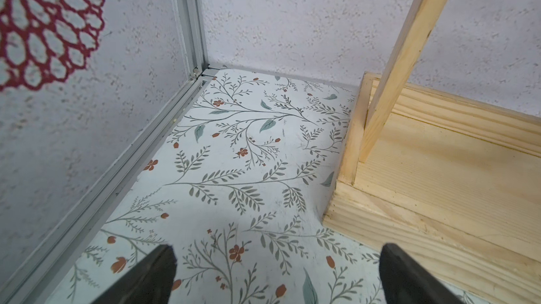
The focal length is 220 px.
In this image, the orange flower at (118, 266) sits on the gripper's left.
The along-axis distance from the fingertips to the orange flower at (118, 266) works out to 5.2 centimetres.
